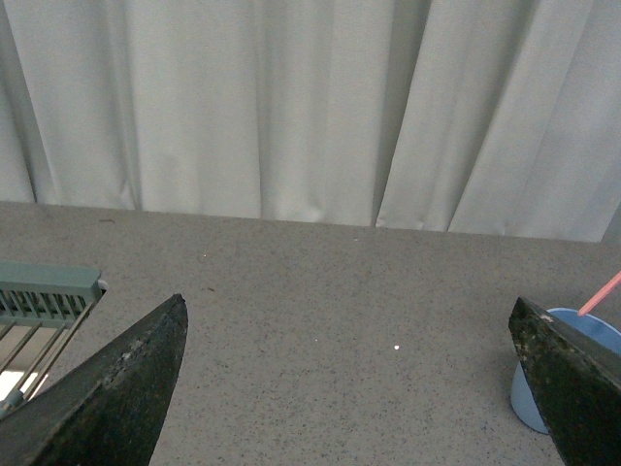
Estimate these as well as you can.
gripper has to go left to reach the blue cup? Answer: no
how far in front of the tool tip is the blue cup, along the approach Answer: 7.5in
